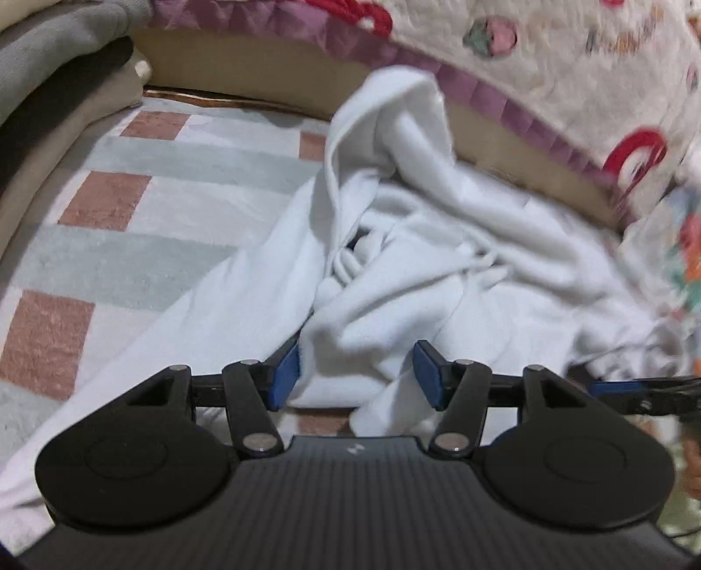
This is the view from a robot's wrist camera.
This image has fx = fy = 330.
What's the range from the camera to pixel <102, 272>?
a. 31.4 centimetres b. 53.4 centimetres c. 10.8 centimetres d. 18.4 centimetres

d

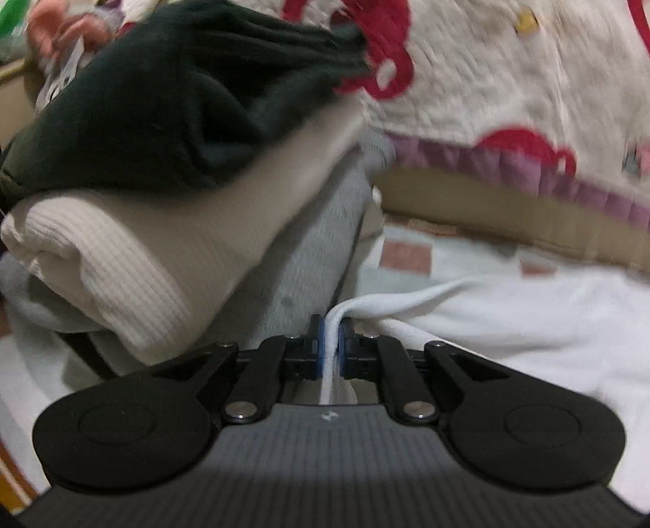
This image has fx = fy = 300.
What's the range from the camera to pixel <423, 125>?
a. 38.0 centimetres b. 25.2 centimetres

a

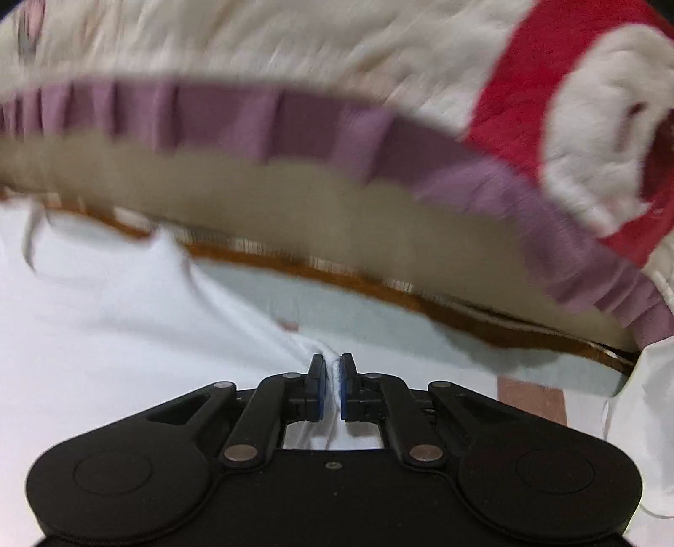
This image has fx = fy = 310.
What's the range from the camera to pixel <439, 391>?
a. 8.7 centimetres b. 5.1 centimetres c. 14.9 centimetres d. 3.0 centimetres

a

